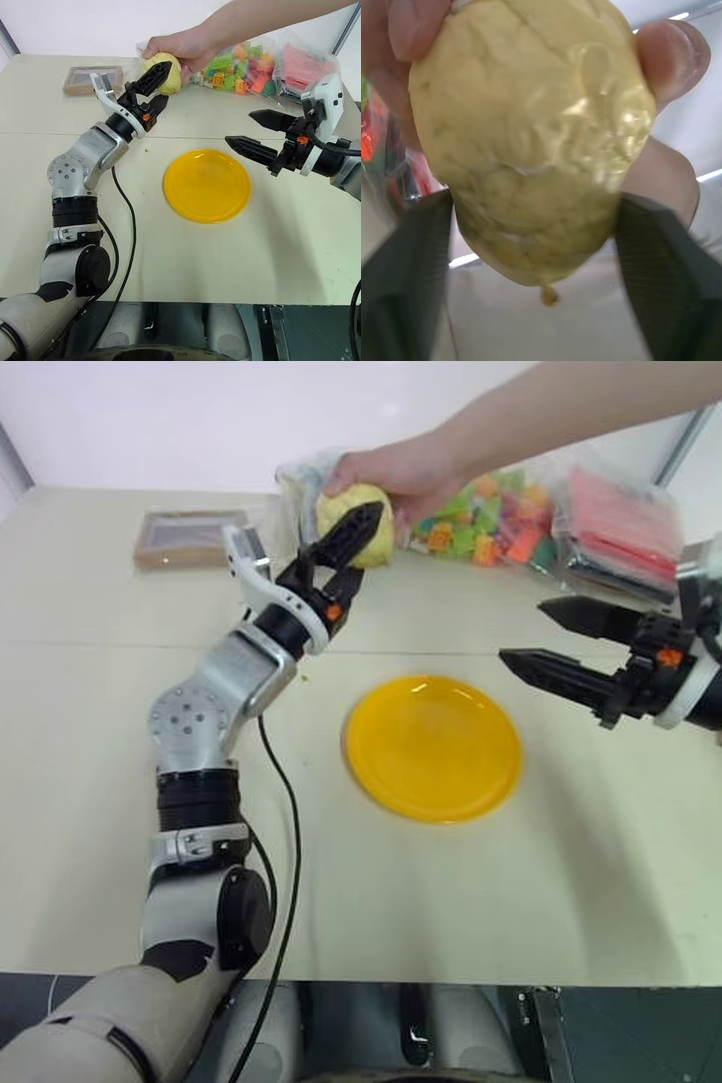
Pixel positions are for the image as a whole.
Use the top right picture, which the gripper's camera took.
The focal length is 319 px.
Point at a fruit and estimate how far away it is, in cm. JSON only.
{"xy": [525, 132], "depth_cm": 6.8}
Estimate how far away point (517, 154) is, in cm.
7.0
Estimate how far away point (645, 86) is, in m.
0.075
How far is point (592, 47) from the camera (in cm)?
7.0
